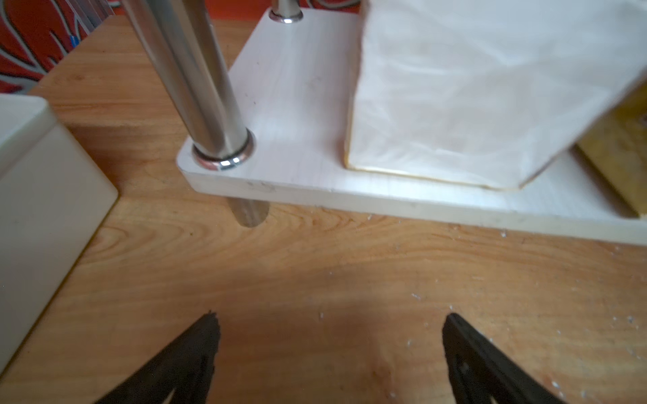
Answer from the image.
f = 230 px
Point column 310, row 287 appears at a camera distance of 5.7 in.
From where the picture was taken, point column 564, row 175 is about 4.7 in away.
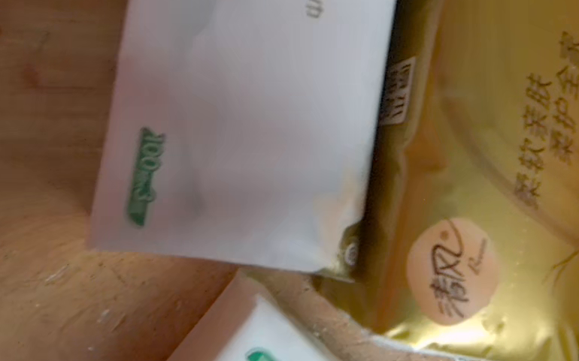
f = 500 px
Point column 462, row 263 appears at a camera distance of 6.3 in.
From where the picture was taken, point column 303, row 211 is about 6.5 in away.
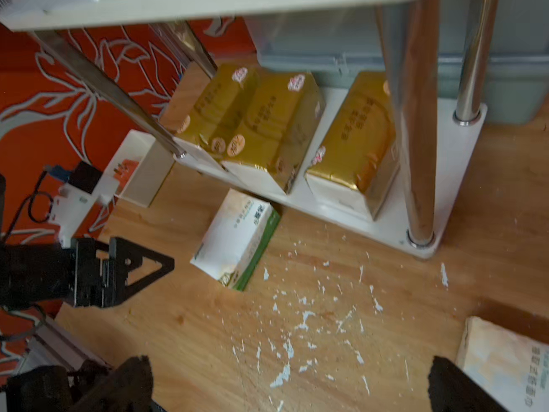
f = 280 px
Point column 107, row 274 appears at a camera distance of 11.7 in.
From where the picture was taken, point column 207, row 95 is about 19.1 in away.
